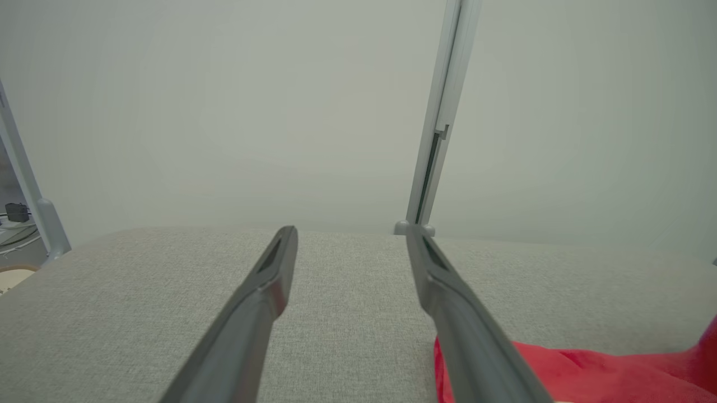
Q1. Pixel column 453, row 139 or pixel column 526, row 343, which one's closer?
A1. Pixel column 526, row 343.

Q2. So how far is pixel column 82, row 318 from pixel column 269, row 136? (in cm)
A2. 50.6 cm.

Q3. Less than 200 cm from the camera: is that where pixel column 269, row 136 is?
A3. Yes.

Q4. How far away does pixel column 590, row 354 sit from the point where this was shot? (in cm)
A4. 22.4 cm.

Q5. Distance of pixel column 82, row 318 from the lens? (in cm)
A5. 23.5 cm.

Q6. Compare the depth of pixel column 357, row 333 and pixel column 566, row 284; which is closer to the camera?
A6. Pixel column 357, row 333.

